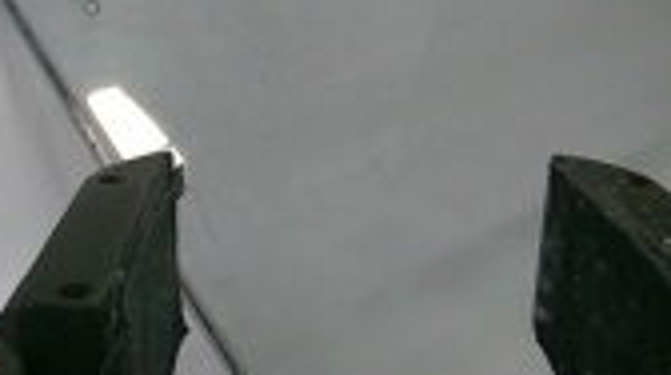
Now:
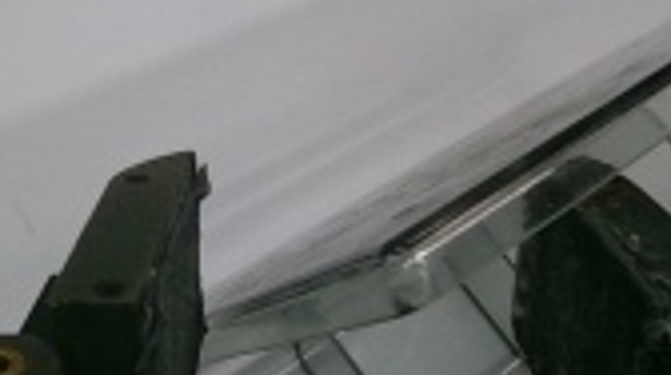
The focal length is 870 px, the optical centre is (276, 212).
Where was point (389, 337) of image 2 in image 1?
out of view
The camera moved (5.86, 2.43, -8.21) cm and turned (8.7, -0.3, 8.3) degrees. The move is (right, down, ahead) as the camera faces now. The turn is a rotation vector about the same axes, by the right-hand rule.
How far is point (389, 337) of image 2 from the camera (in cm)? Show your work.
Match in image 1: out of view, so can't triangulate
Depth by eye ≈ 24.9 cm
